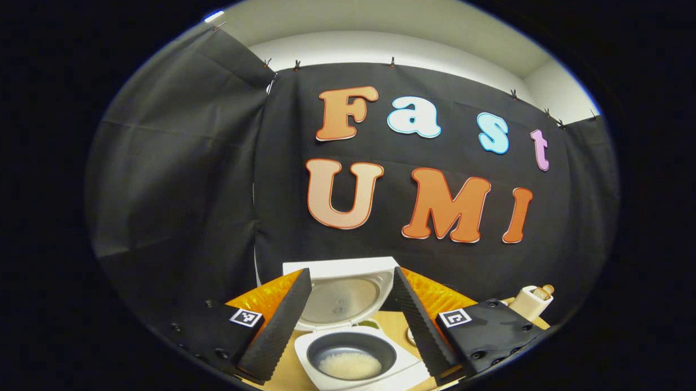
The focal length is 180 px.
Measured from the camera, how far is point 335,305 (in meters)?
0.276

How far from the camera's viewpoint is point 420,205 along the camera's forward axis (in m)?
0.667

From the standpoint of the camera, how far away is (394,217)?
0.687 meters

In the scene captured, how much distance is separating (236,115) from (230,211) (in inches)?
20.04

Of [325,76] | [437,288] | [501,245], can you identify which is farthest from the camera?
[325,76]

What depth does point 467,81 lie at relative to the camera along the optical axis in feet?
2.136

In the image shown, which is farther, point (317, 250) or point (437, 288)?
point (317, 250)

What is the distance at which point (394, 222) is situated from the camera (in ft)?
2.251

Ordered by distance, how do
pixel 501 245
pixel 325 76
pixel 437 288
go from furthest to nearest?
pixel 325 76 → pixel 501 245 → pixel 437 288

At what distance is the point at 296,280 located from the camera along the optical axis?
0.123 m

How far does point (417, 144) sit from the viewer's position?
2.258 ft

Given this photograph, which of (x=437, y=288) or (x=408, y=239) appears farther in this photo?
(x=408, y=239)

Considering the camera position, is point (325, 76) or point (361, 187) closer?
point (361, 187)

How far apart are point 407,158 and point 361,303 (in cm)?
61.4

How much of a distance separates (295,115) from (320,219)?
611 millimetres

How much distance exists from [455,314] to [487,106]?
1.089 m

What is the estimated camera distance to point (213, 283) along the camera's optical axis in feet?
1.600

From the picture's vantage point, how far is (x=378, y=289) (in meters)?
0.304

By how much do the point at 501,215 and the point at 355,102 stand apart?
0.927 meters

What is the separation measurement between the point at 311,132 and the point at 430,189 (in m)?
0.602

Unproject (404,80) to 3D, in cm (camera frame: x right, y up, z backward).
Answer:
(29.4, 68.5, -72.3)

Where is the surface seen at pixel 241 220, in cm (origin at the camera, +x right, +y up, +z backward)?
(-49.4, -13.3, -71.5)

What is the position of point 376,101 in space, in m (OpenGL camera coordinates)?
(0.133, 0.511, -0.742)
